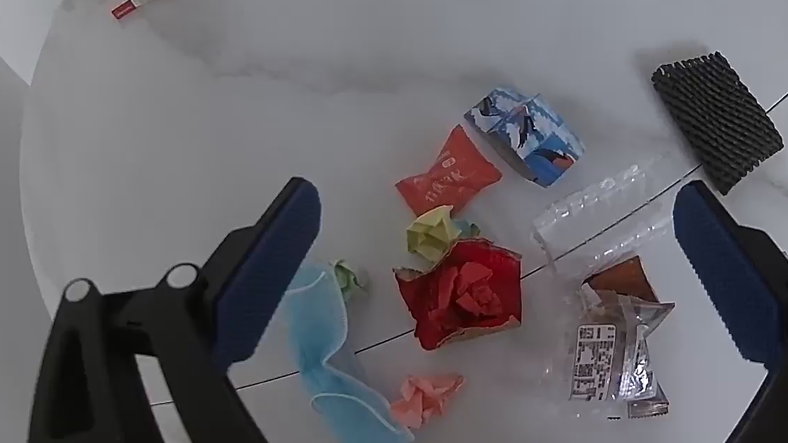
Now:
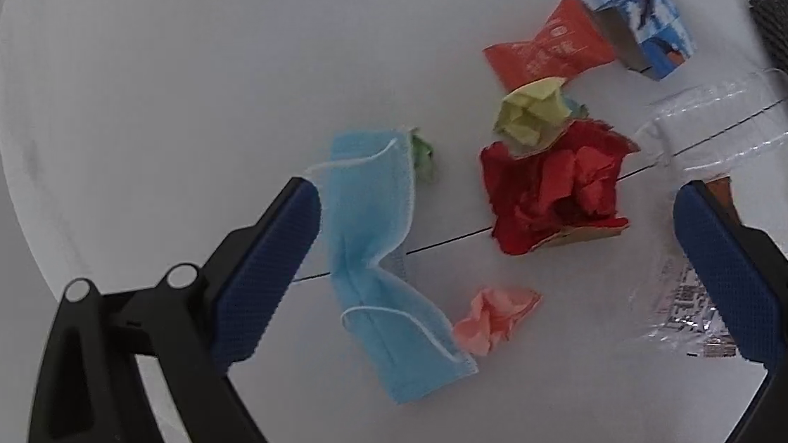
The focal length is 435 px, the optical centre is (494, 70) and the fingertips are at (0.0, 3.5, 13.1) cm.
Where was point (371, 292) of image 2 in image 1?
[329, 384]
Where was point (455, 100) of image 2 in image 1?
[375, 230]
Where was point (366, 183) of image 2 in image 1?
[310, 305]
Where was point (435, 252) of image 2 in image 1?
[373, 351]
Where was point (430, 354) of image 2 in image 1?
[378, 428]
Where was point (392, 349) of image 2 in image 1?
[350, 424]
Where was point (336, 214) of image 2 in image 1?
[293, 328]
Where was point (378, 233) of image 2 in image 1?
[326, 341]
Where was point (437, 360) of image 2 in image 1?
[383, 432]
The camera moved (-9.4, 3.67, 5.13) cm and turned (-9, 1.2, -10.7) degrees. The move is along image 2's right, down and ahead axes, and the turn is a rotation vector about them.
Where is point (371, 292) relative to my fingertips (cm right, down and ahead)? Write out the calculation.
In image 1: (329, 384)
Lens distortion: too large to triangulate
Depth by eye ≈ 21.2 cm
Right of the camera ≈ -6.8 cm
Down from the camera ≈ 12.4 cm
Offset = (right, down, depth) − fingertips = (-6.8, 12.4, 21.2) − (0.0, 3.5, 13.1) = (-6.8, 8.9, 8.1) cm
Between the fingers? no
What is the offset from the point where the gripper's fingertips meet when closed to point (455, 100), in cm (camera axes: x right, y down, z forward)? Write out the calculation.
In image 1: (375, 230)
Lens distortion: too large to triangulate
Depth by eye ≈ 28.5 cm
Right of the camera = (x − centre x) × depth ÷ focal length = (455 − 494) × 28.5 ÷ 435 = -2.6 cm
Down from the camera = (y − centre y) × depth ÷ focal length = (100 − 70) × 28.5 ÷ 435 = 2.0 cm
Offset = (right, down, depth) − fingertips = (-2.6, 2.0, 28.5) − (0.0, 3.5, 13.1) = (-2.6, -1.5, 15.4) cm
Between the fingers? no
